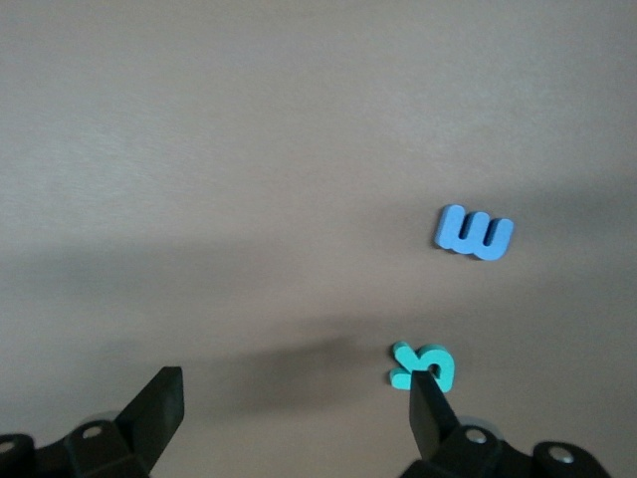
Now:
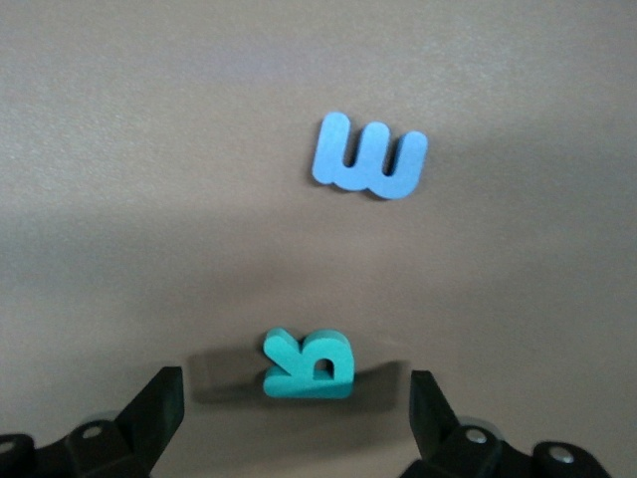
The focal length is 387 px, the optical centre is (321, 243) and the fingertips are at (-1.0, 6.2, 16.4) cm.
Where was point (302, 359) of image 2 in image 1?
[420, 363]
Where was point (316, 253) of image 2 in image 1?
[432, 292]
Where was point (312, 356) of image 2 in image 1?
[426, 361]
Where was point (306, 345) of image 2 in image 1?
[422, 354]
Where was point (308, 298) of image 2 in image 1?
[424, 322]
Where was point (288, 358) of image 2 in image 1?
[410, 362]
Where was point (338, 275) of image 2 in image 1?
[447, 308]
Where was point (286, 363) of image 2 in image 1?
[408, 365]
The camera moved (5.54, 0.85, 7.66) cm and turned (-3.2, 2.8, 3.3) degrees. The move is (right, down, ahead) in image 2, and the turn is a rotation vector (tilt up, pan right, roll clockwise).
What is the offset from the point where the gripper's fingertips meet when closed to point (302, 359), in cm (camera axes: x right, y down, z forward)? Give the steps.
Match in image 1: (420, 363)
Lens distortion: small
Corrected for the turn = (420, 363) rotated by (3.2, -2.8, -3.3) degrees = (405, 333)
Disparity in x = 405 - 302 = 103 px
Pixels from centre = 405 - 321 = 84 px
Depth = (focal length * move right - pixels from centre * move ahead) / disparity = (387 * 5.54 - 84 * 7.66) / 103 = (2143.98 - 643.44) / 103 = 1500.54 / 103 = 14.6 cm
Right of the camera = (x - centre x) * depth / focal length = (302 - 321) * 14.6 / 387 = -0.7 cm
Down from the camera = (y - centre y) * depth / focal length = (359 - 243) * 14.6 / 387 = 4.4 cm
From the fingertips = (right, down, depth) - fingertips = (-0.7, 4.4, 14.6) - (-1.0, 6.2, 16.4) = (0.3, -1.8, -1.8) cm
Would closing now pinch that exact spot? no
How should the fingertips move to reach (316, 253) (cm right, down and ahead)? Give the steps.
Match in image 1: (432, 292)
Lens distortion: small
Corrected for the turn = (432, 292) rotated by (3.2, -2.8, -3.3) degrees = (413, 264)
Disparity in x = 413 - 316 = 97 px
Pixels from centre = 413 - 321 = 92 px
Depth = (focal length * move right - pixels from centre * move ahead) / disparity = (387 * 5.54 - 92 * 7.66) / 97 = (2143.98 - 704.72) / 97 = 1439.26 / 97 = 14.8 cm
Right of the camera = (x - centre x) * depth / focal length = (316 - 321) * 14.8 / 387 = -0.2 cm
Down from the camera = (y - centre y) * depth / focal length = (253 - 243) * 14.8 / 387 = 0.4 cm
From the fingertips = (right, down, depth) - fingertips = (-0.2, 0.4, 14.8) - (-1.0, 6.2, 16.4) = (0.8, -5.8, -1.6) cm
Would closing now pinch that exact spot? no
